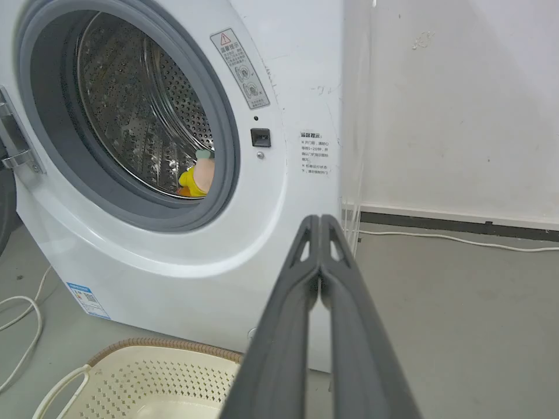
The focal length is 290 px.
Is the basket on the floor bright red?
No, the basket on the floor is cream-coloured with a brown section on its rim.
What is the distance between the surface at <169, 285> and the spot at <197, 177>, measured point to point?
~203 mm
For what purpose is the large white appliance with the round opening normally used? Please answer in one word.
Washing
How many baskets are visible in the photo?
There is one basket visible.
Less than 1100 mm between the lens and the surface at <169, 285>?
yes
